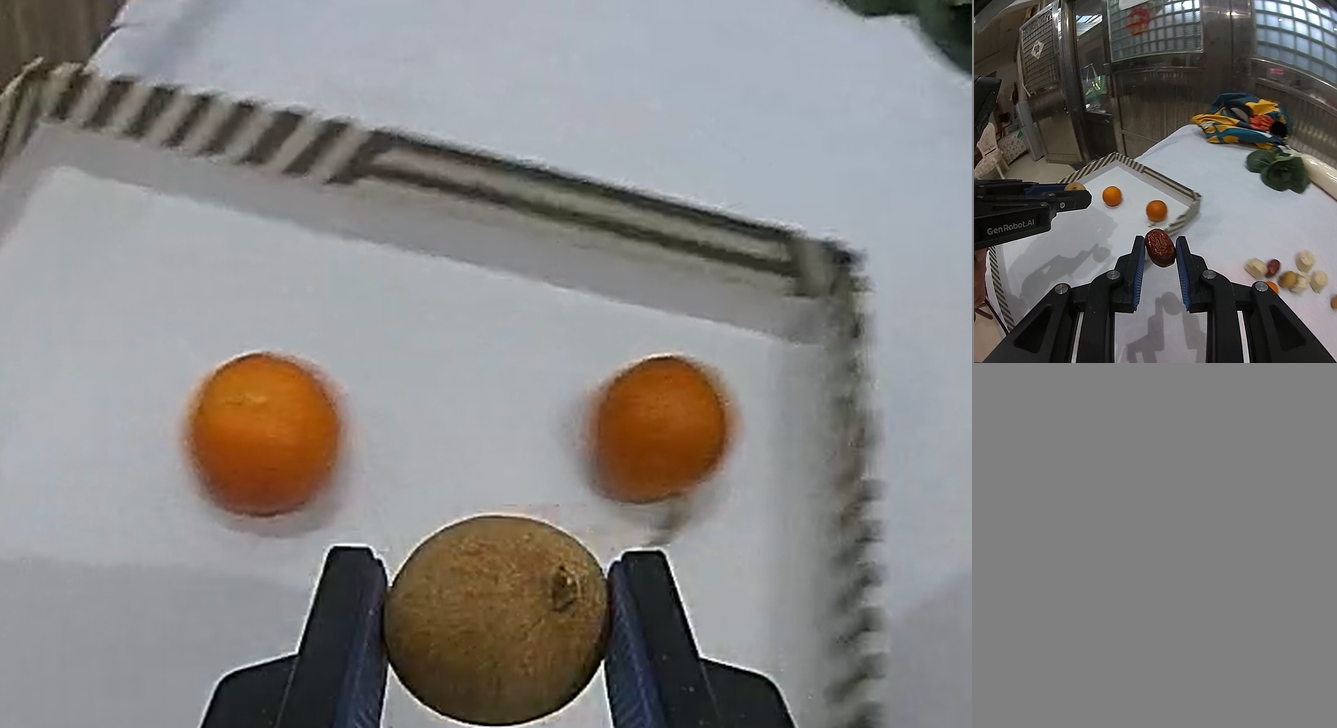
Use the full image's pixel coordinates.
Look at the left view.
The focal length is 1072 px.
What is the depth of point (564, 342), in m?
0.27
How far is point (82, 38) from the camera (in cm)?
88.6
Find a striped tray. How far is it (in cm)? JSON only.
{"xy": [823, 398], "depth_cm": 25.5}
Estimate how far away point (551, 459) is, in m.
0.25
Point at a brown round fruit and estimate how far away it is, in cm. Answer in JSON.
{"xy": [498, 620], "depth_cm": 11.0}
